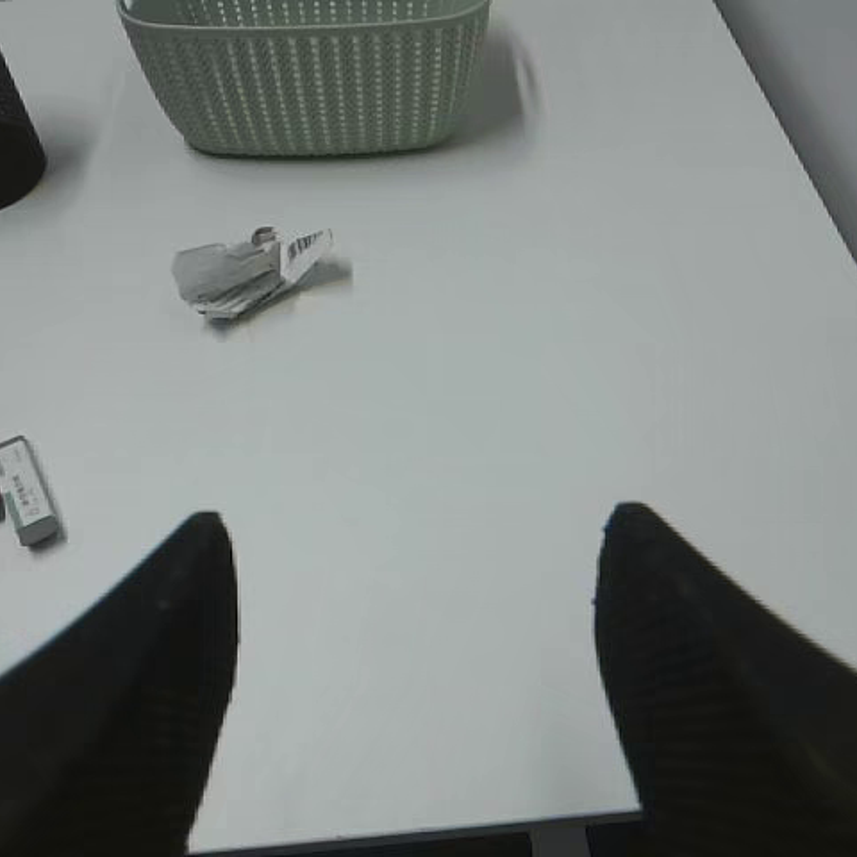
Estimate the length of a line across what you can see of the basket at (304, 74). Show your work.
Actual size ≈ 16.8 cm
Edge pixels: (147, 79), (470, 79)
Size in pixels = 470 − 147 = 323 px
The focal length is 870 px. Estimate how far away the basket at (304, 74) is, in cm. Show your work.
Depth = focal length × actual size ÷ size in pixels = 870 × 16.8 ÷ 323 = 45.3 cm
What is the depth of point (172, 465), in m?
0.380
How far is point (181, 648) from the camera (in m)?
0.095
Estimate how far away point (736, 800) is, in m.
0.076
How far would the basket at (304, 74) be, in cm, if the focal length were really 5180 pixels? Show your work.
Depth = focal length × actual size ÷ size in pixels = 5180 × 16.8 ÷ 323 = 269.4 cm
